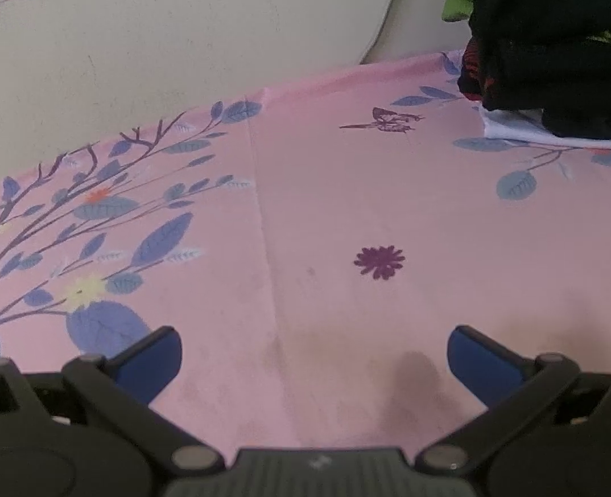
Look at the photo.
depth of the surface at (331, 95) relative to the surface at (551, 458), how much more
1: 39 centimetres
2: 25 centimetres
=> 1
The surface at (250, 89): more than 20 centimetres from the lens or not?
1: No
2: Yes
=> 2
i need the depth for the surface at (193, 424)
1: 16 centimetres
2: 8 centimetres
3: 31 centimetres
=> 1
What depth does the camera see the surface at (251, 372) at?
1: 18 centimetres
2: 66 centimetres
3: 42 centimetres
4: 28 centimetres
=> 1
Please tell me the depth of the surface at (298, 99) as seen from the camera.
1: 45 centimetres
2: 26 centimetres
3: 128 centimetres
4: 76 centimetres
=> 1
